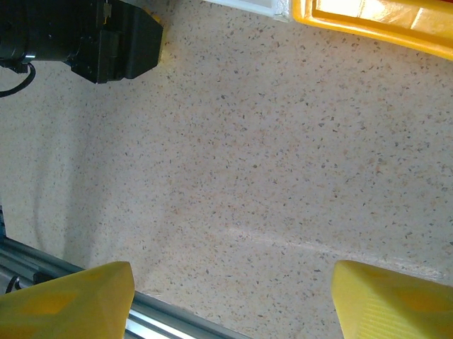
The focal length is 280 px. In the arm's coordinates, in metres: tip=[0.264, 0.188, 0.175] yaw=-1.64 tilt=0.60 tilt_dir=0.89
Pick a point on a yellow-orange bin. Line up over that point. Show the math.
Yellow-orange bin: pixel (368, 21)
Going straight down, the gripper lands at: (326, 189)
Offset right in the picture ≈ 0.030 m
Offset up in the picture ≈ 0.116 m
Picture right, in the arm's axes = (cos(yaw), sin(yaw)) = (cos(-1.64), sin(-1.64)) = (-0.069, -0.998)
Picture up, in the arm's axes = (-sin(yaw), cos(yaw)) = (0.998, -0.069)
Move = offset right × picture right + offset up × picture up = 0.030 × (-0.069, -0.998) + 0.116 × (0.998, -0.069) = (0.114, -0.038) m
Target = tip + move = (0.264, 0.188) + (0.114, -0.038) = (0.378, 0.150) m
Distance to move = √(0.114² + (-0.038)²) = 0.120 m
Lined up before the move (within 0.02 m)? 0.120 ≥ 0.02, so no
